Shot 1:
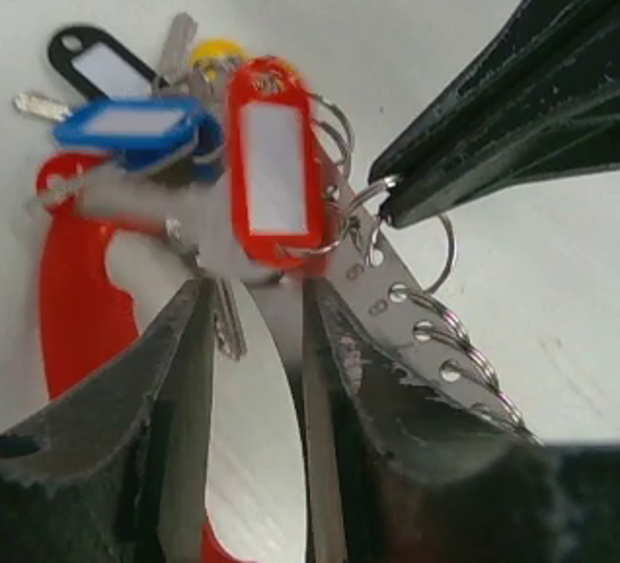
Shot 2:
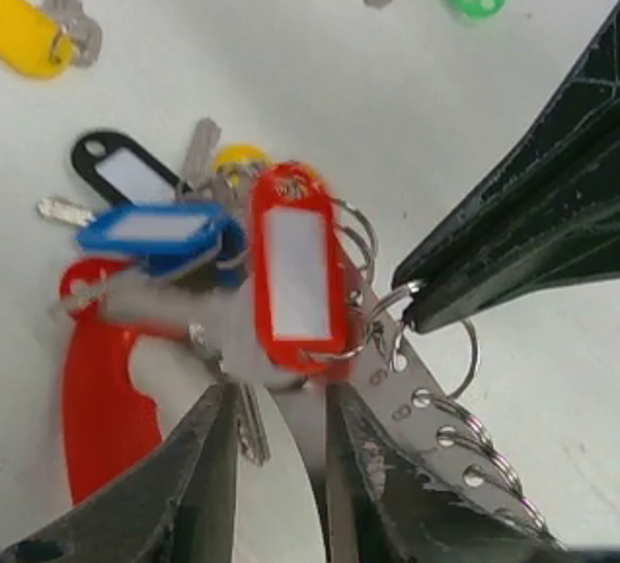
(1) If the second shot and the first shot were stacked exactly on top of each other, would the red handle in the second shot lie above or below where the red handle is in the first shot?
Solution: Below
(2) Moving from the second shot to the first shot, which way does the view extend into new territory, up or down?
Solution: Down
